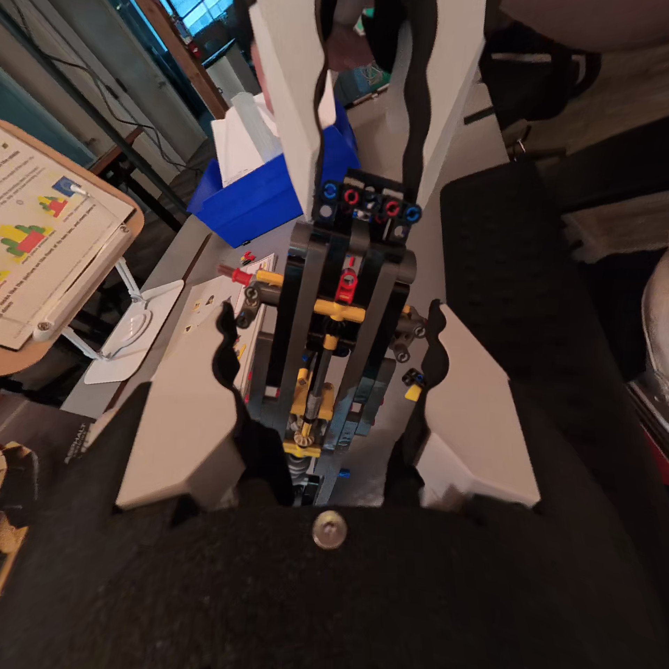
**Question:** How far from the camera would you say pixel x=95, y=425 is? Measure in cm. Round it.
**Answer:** 34 cm.

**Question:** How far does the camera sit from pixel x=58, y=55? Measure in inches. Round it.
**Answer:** 132 in.

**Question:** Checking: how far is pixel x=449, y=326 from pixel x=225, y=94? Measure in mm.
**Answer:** 5884 mm.

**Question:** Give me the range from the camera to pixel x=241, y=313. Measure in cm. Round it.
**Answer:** 13 cm.

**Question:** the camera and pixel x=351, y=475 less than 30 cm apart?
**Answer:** Yes.

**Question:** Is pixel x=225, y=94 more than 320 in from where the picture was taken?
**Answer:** No.

